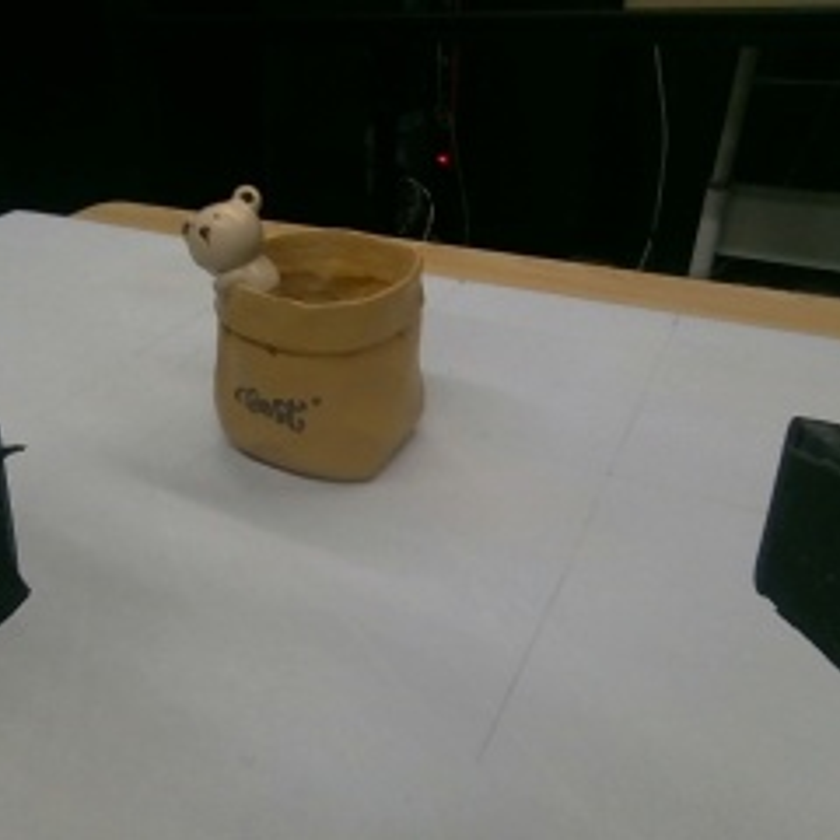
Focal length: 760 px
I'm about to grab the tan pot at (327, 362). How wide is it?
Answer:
75 mm.
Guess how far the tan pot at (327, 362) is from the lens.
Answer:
264 mm.
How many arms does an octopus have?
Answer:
An octopus has eight arms.
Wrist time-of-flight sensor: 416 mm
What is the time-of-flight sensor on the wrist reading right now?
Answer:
It reads 416 mm.
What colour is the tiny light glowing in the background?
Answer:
The tiny light is red.
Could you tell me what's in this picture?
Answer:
A tan pot with a little bear figure on its rim sits on a white-covered table, with dark gripper fingers at either side and a dark background behind.
